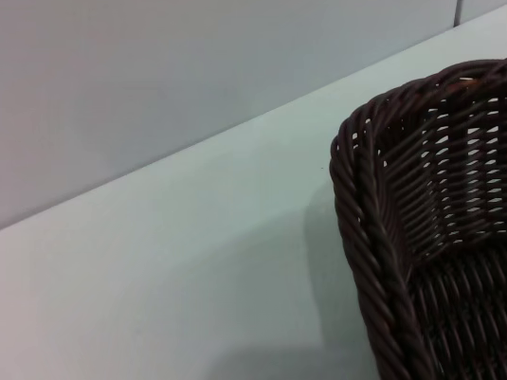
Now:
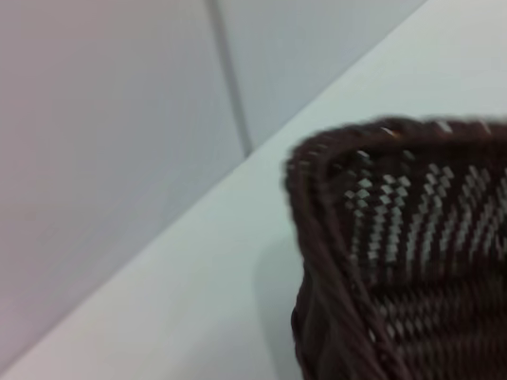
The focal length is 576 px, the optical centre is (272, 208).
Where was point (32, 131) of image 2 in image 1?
out of view
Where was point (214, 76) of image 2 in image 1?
out of view
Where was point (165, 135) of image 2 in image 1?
out of view
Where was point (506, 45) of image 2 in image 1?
out of view
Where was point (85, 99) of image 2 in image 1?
out of view
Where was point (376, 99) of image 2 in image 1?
out of view
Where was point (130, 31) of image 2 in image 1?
out of view
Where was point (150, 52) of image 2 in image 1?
out of view
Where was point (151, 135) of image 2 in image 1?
out of view
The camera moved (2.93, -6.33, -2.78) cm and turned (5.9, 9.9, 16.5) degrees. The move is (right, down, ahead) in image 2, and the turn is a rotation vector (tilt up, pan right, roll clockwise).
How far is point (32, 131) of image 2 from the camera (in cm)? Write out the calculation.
Same point in image 1: out of view, so can't triangulate
Depth ≈ 33.7 cm
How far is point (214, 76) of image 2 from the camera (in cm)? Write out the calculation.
Same point in image 1: out of view, so can't triangulate
Depth ≈ 42.9 cm
